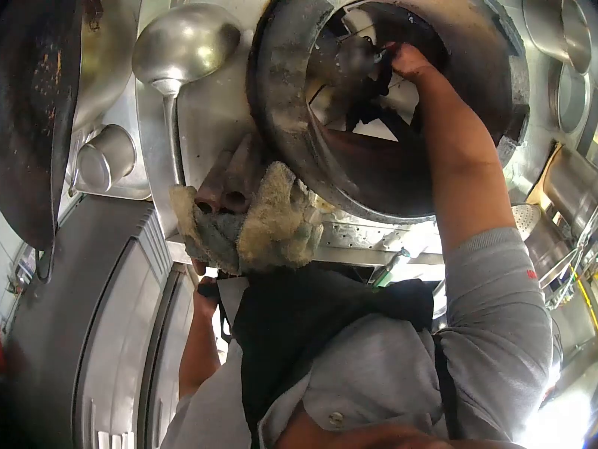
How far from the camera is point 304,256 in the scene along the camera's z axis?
31.6 centimetres

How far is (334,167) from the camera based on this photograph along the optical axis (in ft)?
0.959

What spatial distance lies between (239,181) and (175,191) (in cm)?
8.3

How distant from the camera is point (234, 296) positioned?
19.50 inches

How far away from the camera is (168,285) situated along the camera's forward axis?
134.5 centimetres

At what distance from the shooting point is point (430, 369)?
133mm

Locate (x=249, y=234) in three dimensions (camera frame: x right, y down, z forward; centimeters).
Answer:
(-5.6, 1.1, 26.0)

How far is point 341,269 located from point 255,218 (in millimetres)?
314

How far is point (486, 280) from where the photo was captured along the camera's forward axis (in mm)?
145

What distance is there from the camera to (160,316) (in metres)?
1.190

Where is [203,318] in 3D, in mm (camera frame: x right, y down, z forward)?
(-229, 224, 481)

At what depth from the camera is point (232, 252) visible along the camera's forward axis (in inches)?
10.34

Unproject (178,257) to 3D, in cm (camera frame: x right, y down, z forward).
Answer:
(-28.0, 7.8, 47.8)

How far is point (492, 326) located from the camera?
0.117m

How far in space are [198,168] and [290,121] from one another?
210mm
